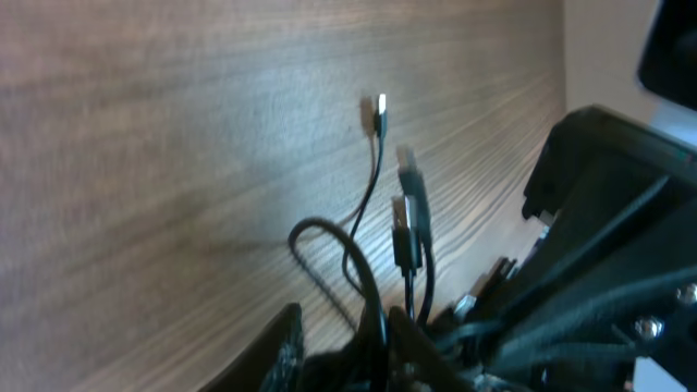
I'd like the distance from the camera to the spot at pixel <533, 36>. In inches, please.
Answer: The camera is 21.6 inches from the spot at pixel <533, 36>.
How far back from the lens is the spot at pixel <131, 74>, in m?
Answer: 0.163 metres or so.
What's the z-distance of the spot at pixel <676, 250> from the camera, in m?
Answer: About 0.097 metres from the camera.
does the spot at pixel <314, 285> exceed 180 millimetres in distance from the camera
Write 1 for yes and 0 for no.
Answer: 1
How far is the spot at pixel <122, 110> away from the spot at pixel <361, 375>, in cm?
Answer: About 15.6 centimetres.
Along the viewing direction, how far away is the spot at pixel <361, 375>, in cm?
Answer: It's about 8.2 centimetres away.
